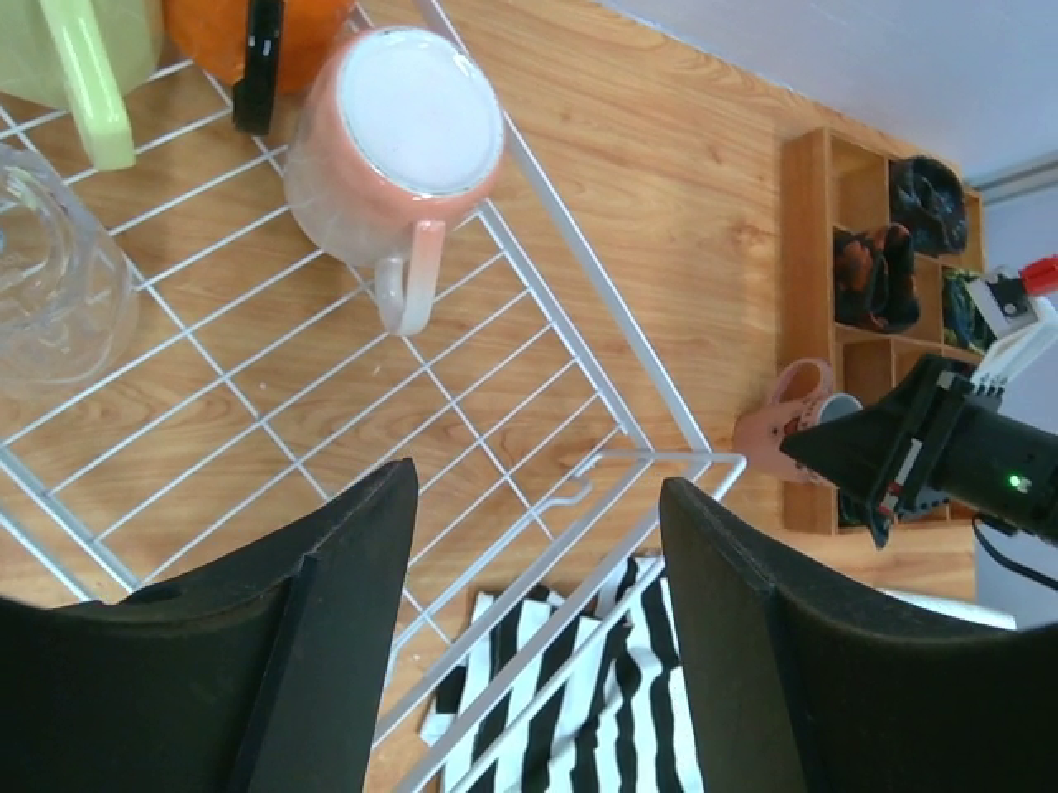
Jaw opening for the pale pink mug @ column 394, row 156?
1. 0.279 meters 2. 0.149 meters 3. 0.080 meters
=> 3. 0.080 meters
How do the round orange mug @ column 207, row 28 and the handle @ column 93, row 91 compare, which is closer to the camera?
1. the handle 2. the round orange mug
=> 1. the handle
Please report the distance between the lens and the yellow-green mug @ column 71, row 53.
1. 0.121 meters 2. 0.220 meters
=> 2. 0.220 meters
how long is the pale pink mug @ column 394, row 156
1. 0.187 meters 2. 0.113 meters
=> 2. 0.113 meters
distance from camera to the pale pink mug @ column 394, row 156?
1. 0.118 meters 2. 0.256 meters
=> 2. 0.256 meters
